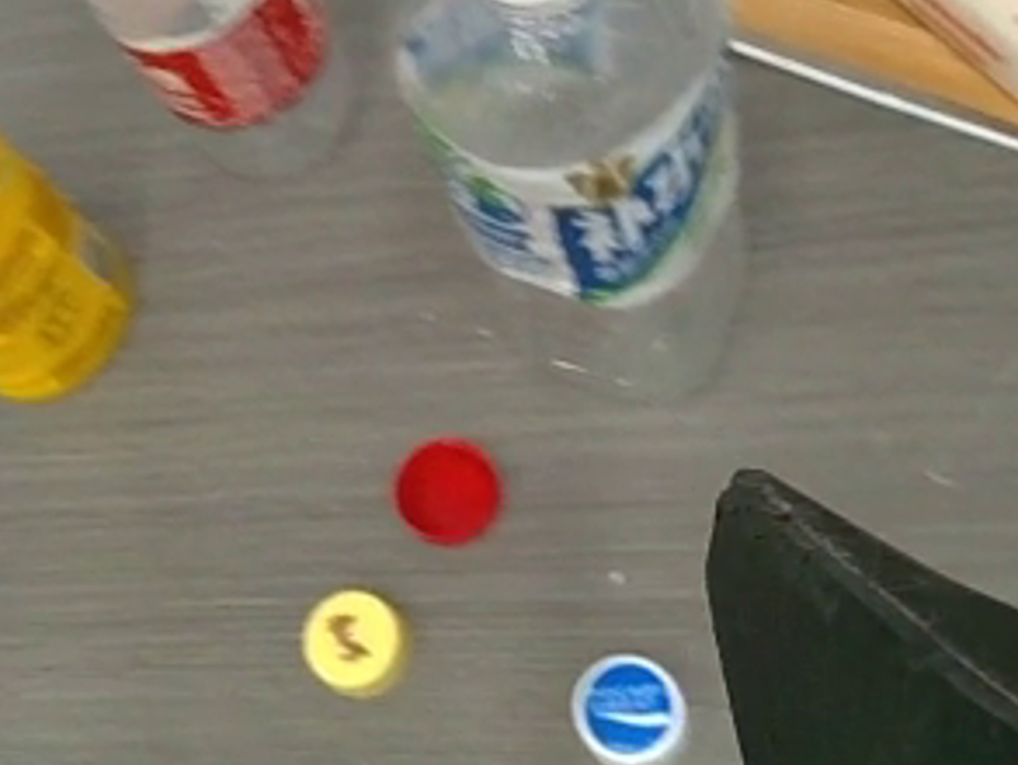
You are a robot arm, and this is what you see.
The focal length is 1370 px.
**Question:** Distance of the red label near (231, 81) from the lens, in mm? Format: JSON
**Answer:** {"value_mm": 427}

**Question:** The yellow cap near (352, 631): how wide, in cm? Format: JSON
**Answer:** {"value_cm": 3.2}

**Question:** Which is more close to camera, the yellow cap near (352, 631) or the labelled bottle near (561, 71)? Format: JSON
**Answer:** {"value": "labelled bottle"}

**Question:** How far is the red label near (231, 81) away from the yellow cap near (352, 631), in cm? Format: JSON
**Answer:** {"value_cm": 17.3}

